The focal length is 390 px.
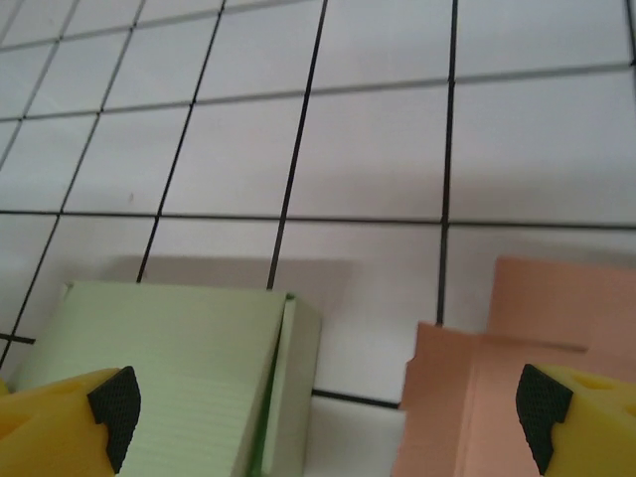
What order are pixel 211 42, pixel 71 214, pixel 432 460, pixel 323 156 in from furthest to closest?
pixel 211 42
pixel 71 214
pixel 323 156
pixel 432 460

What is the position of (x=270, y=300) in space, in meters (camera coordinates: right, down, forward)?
(-0.022, 0.027, 0.186)

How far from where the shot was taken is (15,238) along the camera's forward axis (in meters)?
0.323

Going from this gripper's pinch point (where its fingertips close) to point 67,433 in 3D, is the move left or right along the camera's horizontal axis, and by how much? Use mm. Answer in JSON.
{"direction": "left", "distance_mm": 46}

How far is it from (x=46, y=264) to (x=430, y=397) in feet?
0.974

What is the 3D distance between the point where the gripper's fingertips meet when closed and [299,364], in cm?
10.3

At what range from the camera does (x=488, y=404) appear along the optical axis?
0.176m

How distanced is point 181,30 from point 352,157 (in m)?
0.227

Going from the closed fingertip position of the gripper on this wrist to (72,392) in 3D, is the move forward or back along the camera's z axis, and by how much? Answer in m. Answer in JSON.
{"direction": "back", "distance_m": 0.017}

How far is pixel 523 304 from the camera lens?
0.173 meters

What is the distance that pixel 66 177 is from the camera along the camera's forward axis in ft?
1.089

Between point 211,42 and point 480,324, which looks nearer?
point 480,324

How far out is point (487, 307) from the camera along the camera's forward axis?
0.200 metres

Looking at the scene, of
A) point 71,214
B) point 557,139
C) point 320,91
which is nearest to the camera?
point 557,139

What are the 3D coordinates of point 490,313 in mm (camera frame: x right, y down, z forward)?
(78, 32, 175)

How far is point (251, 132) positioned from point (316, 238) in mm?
102

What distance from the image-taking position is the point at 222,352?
0.591ft

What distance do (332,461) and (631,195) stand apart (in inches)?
7.99

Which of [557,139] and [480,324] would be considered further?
[557,139]

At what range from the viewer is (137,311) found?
205 millimetres

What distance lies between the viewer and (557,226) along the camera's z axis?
0.203 metres

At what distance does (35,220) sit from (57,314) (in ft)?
0.478

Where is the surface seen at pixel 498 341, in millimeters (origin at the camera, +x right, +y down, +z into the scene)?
(84, 46, 182)

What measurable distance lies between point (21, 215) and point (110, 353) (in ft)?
0.709

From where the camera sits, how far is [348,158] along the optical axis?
0.256 m

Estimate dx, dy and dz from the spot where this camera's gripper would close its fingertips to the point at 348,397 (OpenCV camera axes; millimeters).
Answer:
(14, 46, 111)
